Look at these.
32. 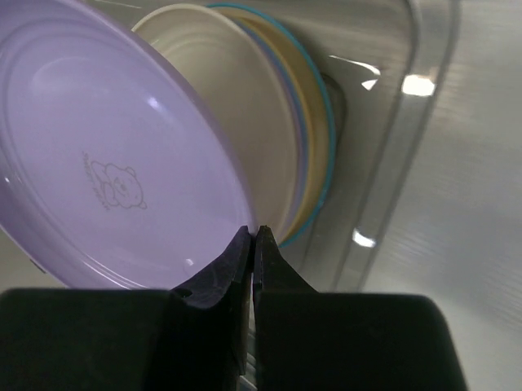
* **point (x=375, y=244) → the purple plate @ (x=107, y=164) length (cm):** 19.1
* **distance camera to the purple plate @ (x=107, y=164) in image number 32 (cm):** 18.3
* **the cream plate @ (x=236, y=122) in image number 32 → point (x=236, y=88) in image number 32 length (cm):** 2.2
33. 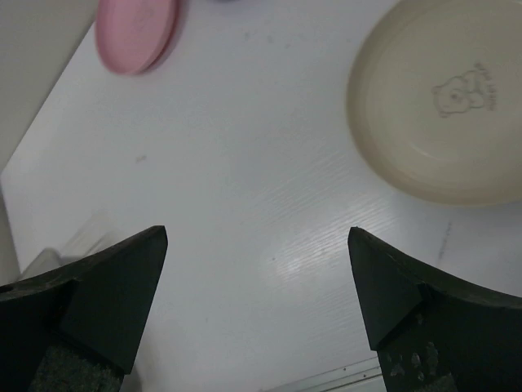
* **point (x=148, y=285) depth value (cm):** 12.9
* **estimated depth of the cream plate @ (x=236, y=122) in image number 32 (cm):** 21.1
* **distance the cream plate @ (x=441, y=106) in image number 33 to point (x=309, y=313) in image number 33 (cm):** 25.1
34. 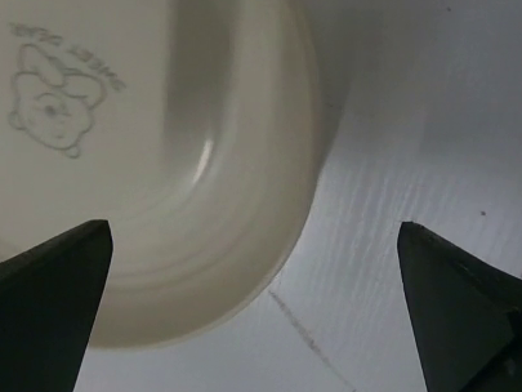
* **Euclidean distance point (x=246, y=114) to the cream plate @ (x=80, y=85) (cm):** 6.2
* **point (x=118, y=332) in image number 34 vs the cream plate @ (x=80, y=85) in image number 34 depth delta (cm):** 3.0
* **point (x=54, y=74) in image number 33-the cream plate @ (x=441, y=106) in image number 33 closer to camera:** cream plate @ (x=441, y=106) in image number 33
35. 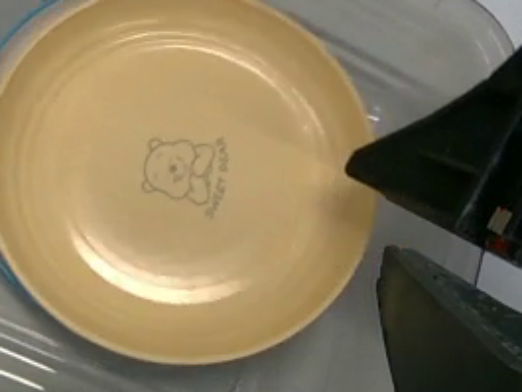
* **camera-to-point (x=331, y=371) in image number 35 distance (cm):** 43.1
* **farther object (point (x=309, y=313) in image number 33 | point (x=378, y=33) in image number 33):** point (x=309, y=313) in image number 33
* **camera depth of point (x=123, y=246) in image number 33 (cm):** 11.2
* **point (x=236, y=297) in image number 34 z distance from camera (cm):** 18.7
